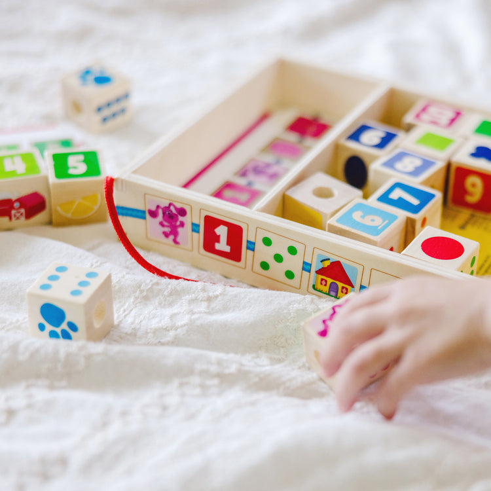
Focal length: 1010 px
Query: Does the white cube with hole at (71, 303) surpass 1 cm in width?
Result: yes
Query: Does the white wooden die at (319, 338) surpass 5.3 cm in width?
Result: no
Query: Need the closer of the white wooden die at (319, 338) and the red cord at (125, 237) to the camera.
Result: the white wooden die
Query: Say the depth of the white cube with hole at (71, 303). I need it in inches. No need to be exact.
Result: 17 in
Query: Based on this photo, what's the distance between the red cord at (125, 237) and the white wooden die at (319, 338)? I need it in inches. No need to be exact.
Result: 5 in
